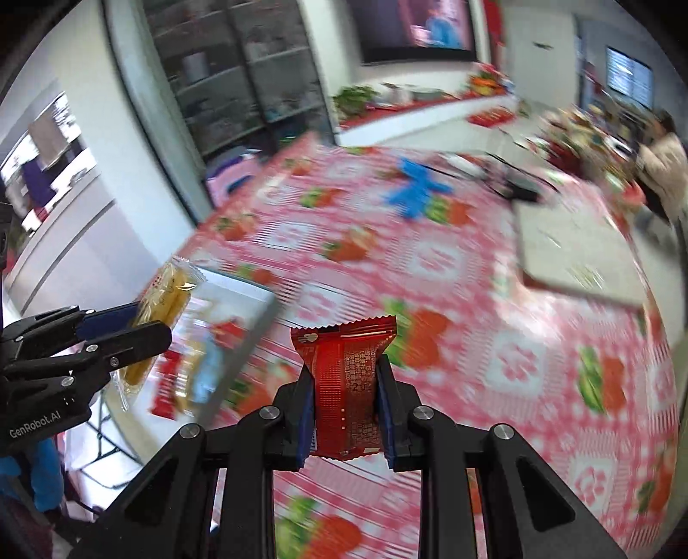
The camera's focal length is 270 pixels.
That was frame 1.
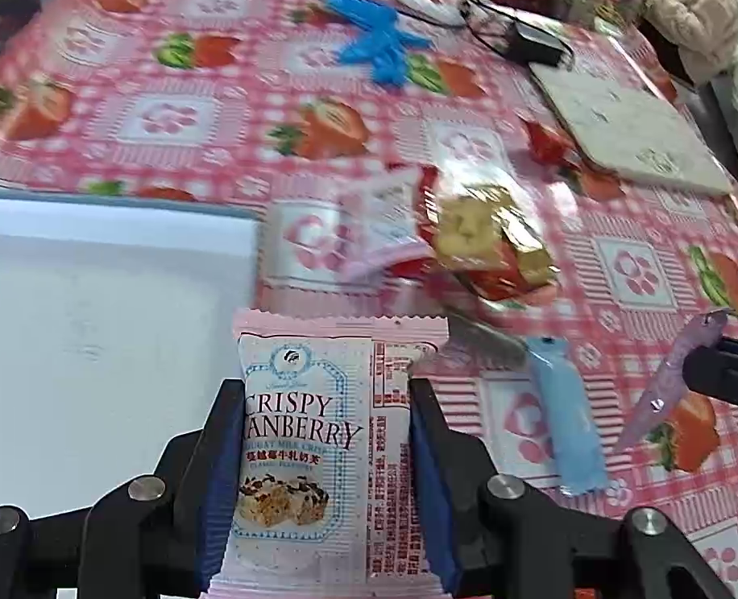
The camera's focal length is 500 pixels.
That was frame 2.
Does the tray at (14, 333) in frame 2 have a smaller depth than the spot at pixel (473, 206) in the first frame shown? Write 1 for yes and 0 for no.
1
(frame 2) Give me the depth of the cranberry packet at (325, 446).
10.3 cm
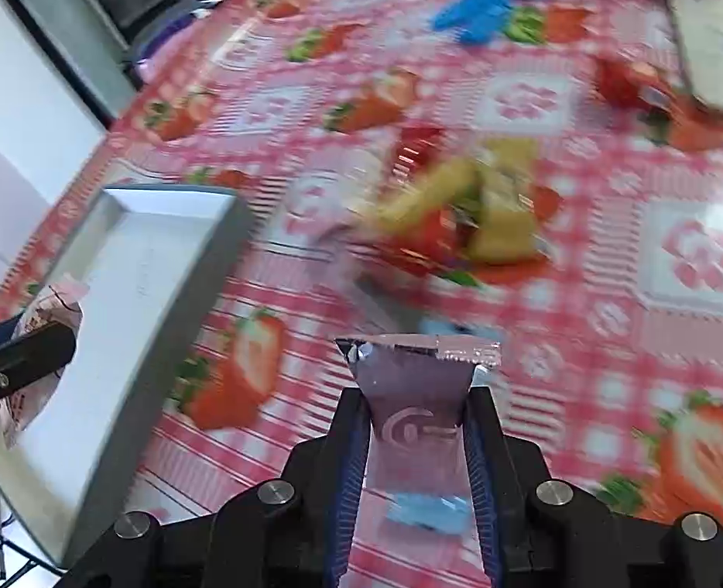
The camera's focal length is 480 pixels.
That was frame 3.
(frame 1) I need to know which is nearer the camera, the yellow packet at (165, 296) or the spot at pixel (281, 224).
the yellow packet at (165, 296)
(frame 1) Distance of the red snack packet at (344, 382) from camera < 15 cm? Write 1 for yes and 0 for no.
1
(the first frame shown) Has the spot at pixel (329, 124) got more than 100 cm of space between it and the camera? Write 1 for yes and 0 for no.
1
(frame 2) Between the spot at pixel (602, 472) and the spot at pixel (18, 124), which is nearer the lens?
the spot at pixel (602, 472)
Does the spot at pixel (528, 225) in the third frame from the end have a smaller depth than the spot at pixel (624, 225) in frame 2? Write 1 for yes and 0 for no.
1
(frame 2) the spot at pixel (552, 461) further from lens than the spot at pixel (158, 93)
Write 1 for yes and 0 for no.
0
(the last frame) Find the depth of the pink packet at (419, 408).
11.6 cm
